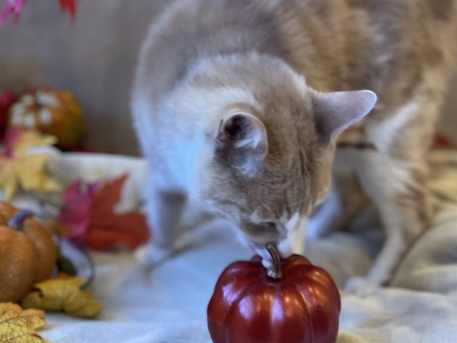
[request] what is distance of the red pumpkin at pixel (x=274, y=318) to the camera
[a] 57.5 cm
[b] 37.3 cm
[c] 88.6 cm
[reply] a
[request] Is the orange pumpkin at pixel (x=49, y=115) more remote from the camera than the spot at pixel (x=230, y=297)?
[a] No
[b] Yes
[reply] b
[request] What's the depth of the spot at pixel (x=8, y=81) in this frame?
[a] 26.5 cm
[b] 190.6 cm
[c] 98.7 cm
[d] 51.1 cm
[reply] c
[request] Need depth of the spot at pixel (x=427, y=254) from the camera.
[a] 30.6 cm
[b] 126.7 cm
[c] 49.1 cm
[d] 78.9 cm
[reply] d
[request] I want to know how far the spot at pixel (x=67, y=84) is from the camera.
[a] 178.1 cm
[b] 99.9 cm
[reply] b
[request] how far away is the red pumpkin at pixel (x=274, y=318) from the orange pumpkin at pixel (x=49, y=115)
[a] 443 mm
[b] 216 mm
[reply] a
